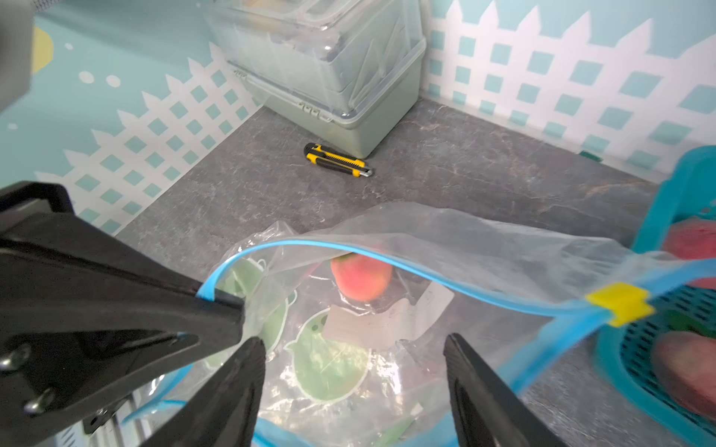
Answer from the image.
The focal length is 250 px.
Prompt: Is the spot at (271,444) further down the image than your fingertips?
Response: Yes.

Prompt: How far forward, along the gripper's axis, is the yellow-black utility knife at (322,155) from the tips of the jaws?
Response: The approach depth from the fingertips to the yellow-black utility knife at (322,155) is about 0.440 m.

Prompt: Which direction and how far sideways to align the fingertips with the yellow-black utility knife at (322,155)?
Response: With respect to the gripper tips, the lateral displacement of the yellow-black utility knife at (322,155) is 0.066 m left.

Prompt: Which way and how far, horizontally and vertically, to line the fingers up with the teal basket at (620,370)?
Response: Aligning the claw with the teal basket at (620,370) in the end effector's frame takes 0.206 m right and 0.098 m down.

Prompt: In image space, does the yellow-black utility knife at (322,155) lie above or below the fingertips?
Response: In the 2D image, the yellow-black utility knife at (322,155) is above the fingertips.

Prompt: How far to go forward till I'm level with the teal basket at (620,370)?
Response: The approach-axis offset between the TCP and the teal basket at (620,370) is 0.063 m.

